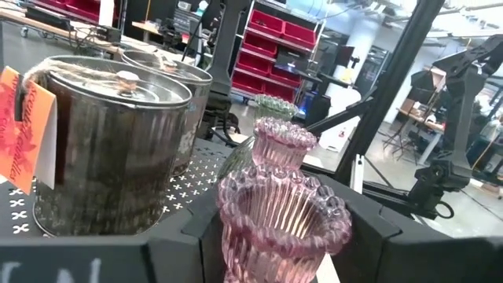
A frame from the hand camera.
To point right at the orange tag located at (22, 129), the image-frame shift for the gripper is up.
Horizontally, the orange tag located at (22, 129) is offset from the gripper to the left.
The axial distance from the jaws to the orange tag located at (22, 129) is 12 mm.
